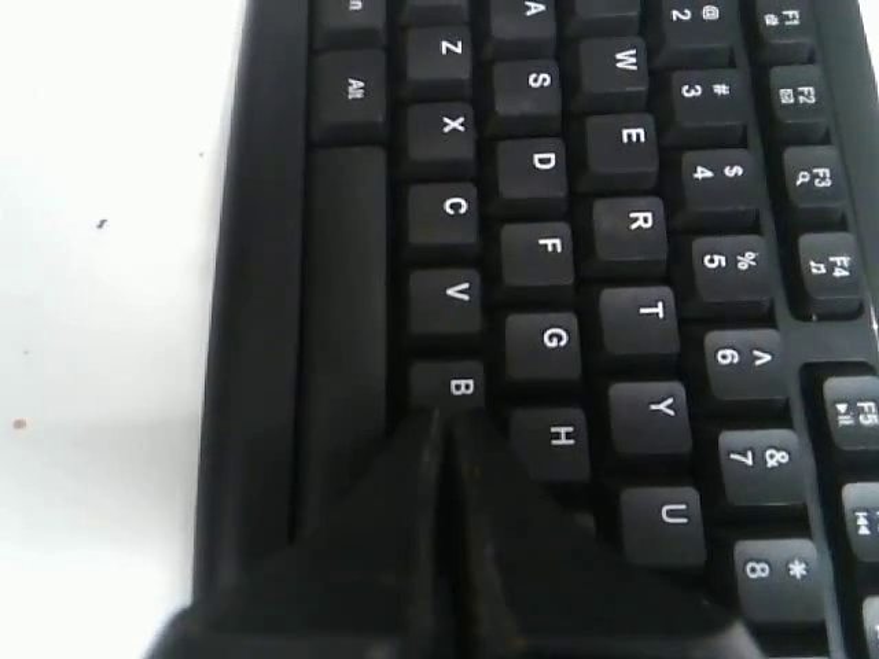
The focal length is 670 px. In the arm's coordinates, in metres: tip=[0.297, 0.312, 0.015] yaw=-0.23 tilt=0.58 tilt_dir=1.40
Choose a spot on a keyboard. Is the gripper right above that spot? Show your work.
Keyboard: at (574, 218)
Where the gripper would land: (447, 489)
Error right in the picture ≈ 0.026 m
Error up in the picture ≈ 0.054 m
Picture right, in the arm's axes = (cos(yaw), sin(yaw)) = (cos(-0.23), sin(-0.23)) = (0.974, -0.228)
Picture up, in the arm's axes = (-sin(yaw), cos(yaw)) = (0.228, 0.974)
Move = error right * picture right + error up * picture up = 0.026 * (0.974, -0.228) + 0.054 * (0.228, 0.974) = (0.038, 0.047) m
New position = tip + move = (0.297, 0.312) + (0.038, 0.047) = (0.335, 0.359) m
Distance to move = sqrt(0.038^2 + 0.047^2) = 0.060 m
Lined up (within 0.02 m)? 0.060 >= 0.02, so no
